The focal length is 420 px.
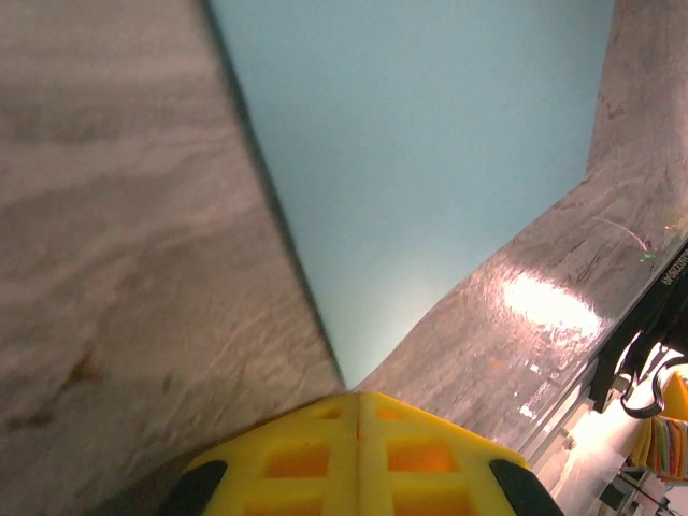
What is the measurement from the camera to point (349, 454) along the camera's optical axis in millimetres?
66

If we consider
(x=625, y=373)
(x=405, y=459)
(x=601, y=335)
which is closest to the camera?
(x=405, y=459)

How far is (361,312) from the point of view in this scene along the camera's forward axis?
3.34 inches

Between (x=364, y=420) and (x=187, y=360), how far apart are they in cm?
3.3

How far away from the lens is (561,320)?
0.580 ft

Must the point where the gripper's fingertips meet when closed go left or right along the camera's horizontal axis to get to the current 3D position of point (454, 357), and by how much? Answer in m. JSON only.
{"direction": "right", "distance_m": 0.029}

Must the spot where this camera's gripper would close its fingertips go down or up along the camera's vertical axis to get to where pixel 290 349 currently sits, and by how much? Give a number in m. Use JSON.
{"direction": "up", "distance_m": 0.019}

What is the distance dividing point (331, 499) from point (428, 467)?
0.024m

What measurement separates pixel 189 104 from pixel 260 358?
4.2 centimetres

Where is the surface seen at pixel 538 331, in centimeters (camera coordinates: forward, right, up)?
(16.2, 7.3, -2.8)

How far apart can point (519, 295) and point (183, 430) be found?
0.353 feet

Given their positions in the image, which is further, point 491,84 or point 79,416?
point 491,84

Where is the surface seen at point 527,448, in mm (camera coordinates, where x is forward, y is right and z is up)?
(229, 97, -104)

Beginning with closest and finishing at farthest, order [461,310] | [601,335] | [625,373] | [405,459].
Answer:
[405,459], [461,310], [601,335], [625,373]

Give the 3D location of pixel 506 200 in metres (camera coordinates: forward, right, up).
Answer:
(0.106, 0.040, 0.015)

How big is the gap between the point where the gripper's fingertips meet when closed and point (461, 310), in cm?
4.1

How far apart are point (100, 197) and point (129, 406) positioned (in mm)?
31

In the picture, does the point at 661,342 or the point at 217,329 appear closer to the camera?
the point at 217,329

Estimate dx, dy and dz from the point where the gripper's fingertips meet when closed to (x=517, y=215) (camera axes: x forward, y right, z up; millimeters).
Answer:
(20, 44, 47)

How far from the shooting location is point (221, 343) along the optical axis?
65 mm

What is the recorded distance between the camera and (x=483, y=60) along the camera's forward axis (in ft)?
0.261

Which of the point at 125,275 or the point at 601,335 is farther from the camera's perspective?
the point at 601,335

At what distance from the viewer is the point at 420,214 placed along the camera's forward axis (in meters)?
0.085

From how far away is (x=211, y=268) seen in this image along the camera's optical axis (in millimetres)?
59

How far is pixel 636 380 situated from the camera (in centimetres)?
28.7

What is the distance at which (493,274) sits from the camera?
0.117 meters

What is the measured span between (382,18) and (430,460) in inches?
2.80
